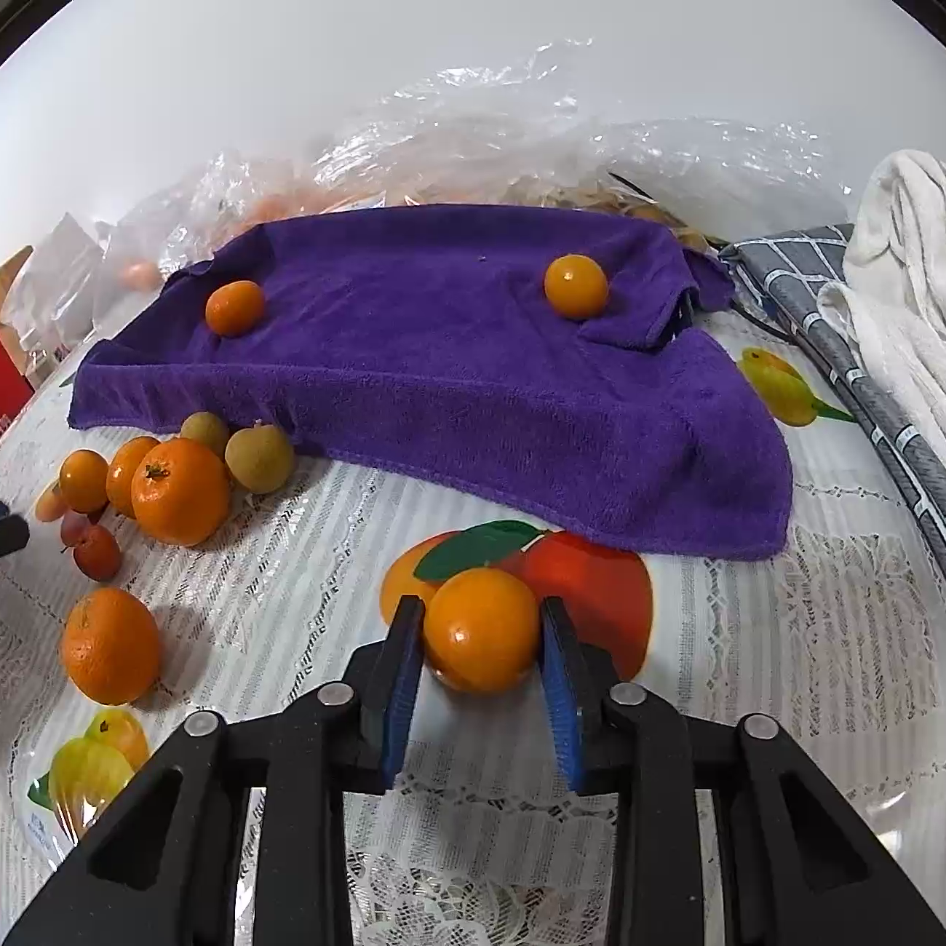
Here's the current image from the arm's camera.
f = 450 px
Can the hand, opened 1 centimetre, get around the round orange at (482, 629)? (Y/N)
N.
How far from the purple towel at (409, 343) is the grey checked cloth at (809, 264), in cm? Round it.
About 26 centimetres.
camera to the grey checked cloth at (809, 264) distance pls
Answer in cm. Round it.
About 20 centimetres.
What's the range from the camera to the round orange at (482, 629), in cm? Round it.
About 10 centimetres.
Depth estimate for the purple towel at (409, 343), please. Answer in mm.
About 211 millimetres.
